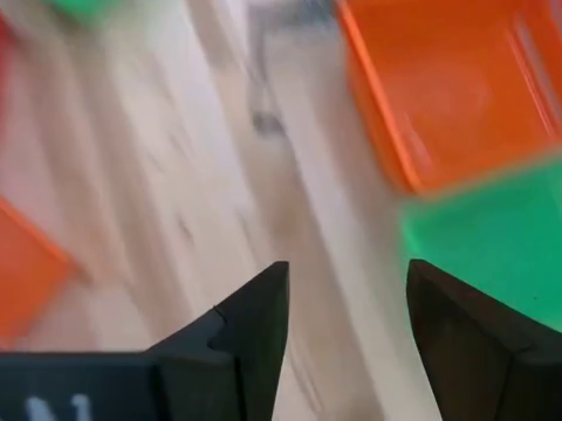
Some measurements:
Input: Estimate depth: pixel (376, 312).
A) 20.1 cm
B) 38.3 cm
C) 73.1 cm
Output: B
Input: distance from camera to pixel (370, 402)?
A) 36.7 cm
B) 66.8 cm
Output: A
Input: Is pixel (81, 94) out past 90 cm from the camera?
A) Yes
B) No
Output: B
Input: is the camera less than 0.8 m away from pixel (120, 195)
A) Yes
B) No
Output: A
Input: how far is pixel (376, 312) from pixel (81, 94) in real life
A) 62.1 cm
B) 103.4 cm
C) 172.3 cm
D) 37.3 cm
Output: D
